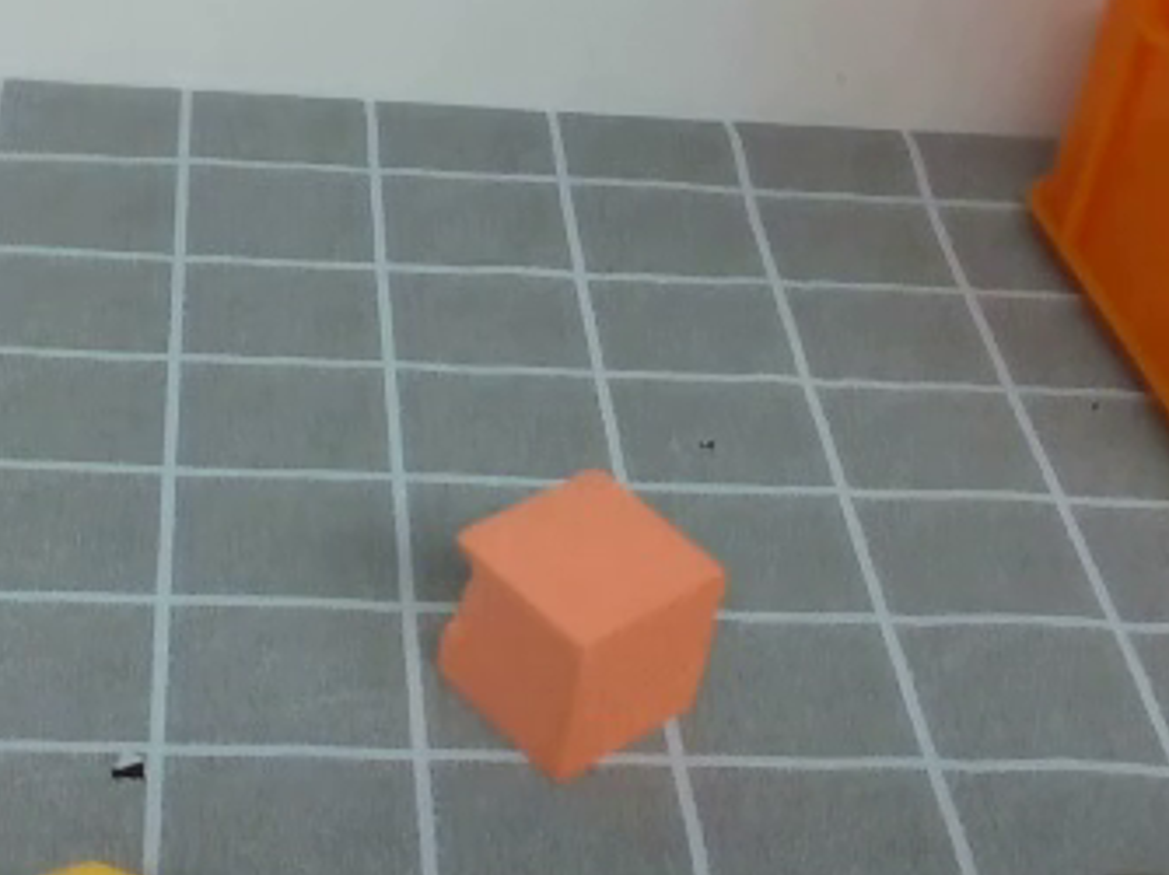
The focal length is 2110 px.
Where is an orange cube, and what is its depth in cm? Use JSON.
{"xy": [575, 642], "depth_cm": 37.2}
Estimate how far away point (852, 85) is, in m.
0.588
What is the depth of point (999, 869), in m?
0.390
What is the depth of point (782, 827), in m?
0.393
